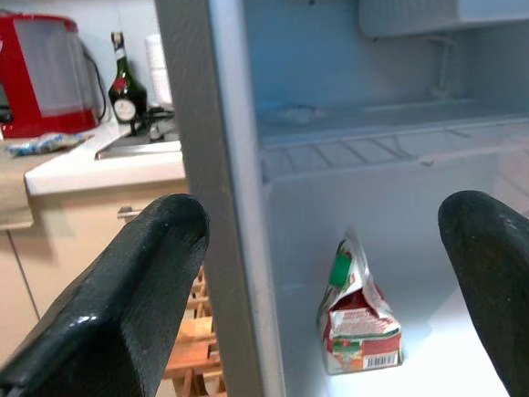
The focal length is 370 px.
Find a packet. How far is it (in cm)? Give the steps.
Position in the image: (359, 329)
Edge pixels: (344, 237), (367, 369)
Size in pixels = sqrt((367 - 344)**2 + (369 - 237)**2) = 134 px
Physical size ~ 11.4 cm
Depth = focal length * physical size / size in pixels = 370 * 11.4 / 134 = 31.5 cm
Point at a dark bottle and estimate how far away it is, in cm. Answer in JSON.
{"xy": [129, 95], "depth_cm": 85.9}
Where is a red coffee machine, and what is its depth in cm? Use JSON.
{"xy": [47, 96], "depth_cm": 81.0}
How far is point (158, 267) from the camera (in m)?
0.070
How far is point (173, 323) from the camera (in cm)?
8.0
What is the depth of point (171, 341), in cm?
8.0
